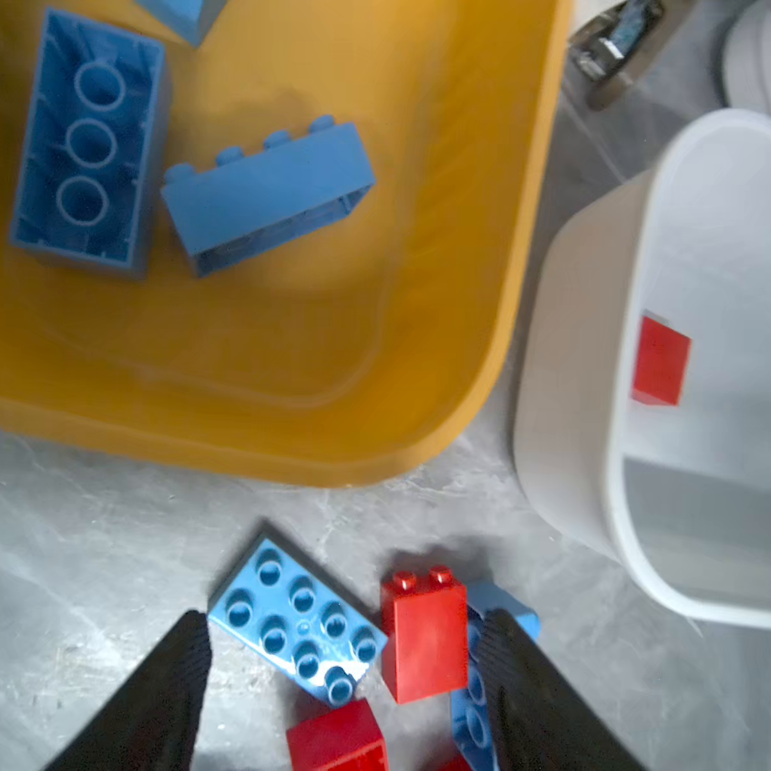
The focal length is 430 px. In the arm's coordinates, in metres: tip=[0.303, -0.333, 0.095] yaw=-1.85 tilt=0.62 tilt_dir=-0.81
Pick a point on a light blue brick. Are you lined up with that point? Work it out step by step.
Light blue brick: at (277, 608)
Going straight down, the gripper lands at: (290, 535)
Gap right in the picture ≈ -0.006 m
Gap up in the picture ≈ -0.023 m
Picture right, in the arm's axes = (cos(yaw), sin(yaw)) = (cos(-1.85), sin(-1.85)) = (-0.276, -0.961)
Picture up, in the arm's axes = (-sin(yaw), cos(yaw)) = (0.961, -0.276)
Move = gap right · picture right + gap up · picture up = -0.006 · (-0.276, -0.961) + (-0.023) · (0.961, -0.276) = (-0.020, 0.012) m
Target = tip + move = (0.303, -0.333) + (-0.020, 0.012) = (0.283, -0.321) m
Length of the move = √((-0.020)² + 0.012²) = 0.023 m
Lined up (within 0.02 m)? 0.023 ≥ 0.02, so no
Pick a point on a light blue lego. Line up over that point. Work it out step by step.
Light blue lego: at (265, 199)
Going straight down, the gripper lands at: (290, 535)
Gap right in the picture ≈ -0.016 m
Gap up in the picture ≈ 0.107 m
Picture right, in the arm's axes = (cos(yaw), sin(yaw)) = (cos(-1.85), sin(-1.85)) = (-0.276, -0.961)
Picture up, in the arm's axes = (-sin(yaw), cos(yaw)) = (0.961, -0.276)
Move = gap right · picture right + gap up · picture up = -0.016 · (-0.276, -0.961) + 0.107 · (0.961, -0.276) = (0.107, -0.014) m
Target = tip + move = (0.303, -0.333) + (0.107, -0.014) = (0.410, -0.347) m
Length of the move = √(0.107² + (-0.014)²) = 0.108 m
Already lined up (within 0.02 m)? 0.108 ≥ 0.02, so no
